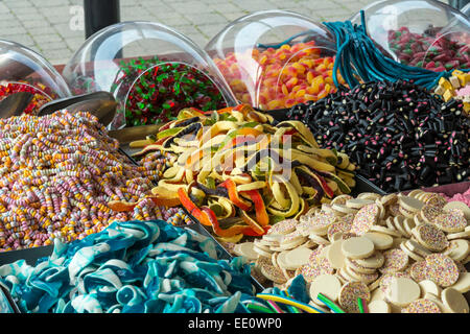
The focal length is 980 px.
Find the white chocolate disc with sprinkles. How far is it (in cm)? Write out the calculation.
Location: (422, 307)
Edge pixels: (401, 310), (439, 307)
Size in pixels = √((439 - 401)² + (310 - 307)²) = 38 px
Physical size ≈ 3.1 cm
Depth = focal length · physical size / size in pixels = 980 · 3.1 / 38 = 79.9 cm
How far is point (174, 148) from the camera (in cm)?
107.3
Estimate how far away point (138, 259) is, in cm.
83.3
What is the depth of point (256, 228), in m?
0.97
